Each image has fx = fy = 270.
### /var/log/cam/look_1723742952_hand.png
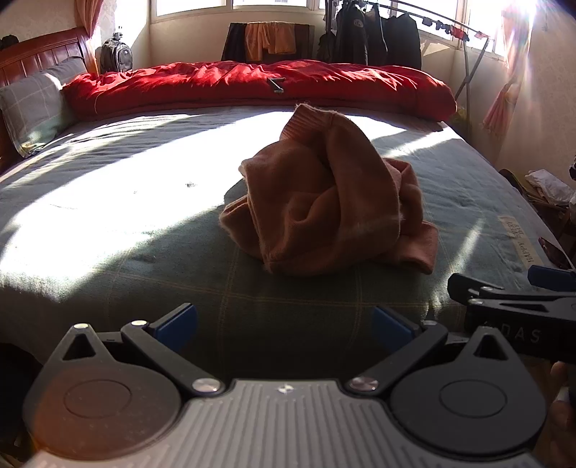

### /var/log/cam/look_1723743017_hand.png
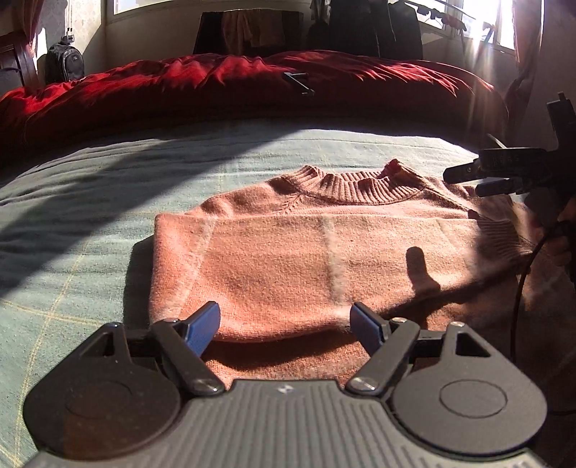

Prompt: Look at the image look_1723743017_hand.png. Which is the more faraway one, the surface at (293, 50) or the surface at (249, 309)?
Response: The surface at (293, 50) lies farther out.

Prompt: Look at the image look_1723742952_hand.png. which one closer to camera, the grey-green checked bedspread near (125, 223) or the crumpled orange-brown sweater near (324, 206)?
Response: The crumpled orange-brown sweater is in front.

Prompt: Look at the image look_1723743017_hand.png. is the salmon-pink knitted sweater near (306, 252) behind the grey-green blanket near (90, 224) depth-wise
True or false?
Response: false

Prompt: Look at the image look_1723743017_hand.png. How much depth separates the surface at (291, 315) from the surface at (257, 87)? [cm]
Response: The gap is 35.5 centimetres.

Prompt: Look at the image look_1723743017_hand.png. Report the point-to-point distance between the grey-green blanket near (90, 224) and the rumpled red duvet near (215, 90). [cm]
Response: I get 41.7 centimetres.

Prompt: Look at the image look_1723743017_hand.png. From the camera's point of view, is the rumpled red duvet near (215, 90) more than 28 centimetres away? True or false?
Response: true

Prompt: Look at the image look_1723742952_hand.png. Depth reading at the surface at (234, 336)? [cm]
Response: 28.5 centimetres, roughly.

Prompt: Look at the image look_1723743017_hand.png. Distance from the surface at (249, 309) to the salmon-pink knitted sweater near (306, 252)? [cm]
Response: Around 7.3 centimetres.

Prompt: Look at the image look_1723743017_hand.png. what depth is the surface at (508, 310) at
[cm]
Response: I'd estimate 18.1 centimetres.

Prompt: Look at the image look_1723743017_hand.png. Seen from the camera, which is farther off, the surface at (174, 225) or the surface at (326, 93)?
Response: The surface at (326, 93), by depth.

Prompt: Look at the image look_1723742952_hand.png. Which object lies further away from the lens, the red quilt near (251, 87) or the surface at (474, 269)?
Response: The more distant is the red quilt near (251, 87).

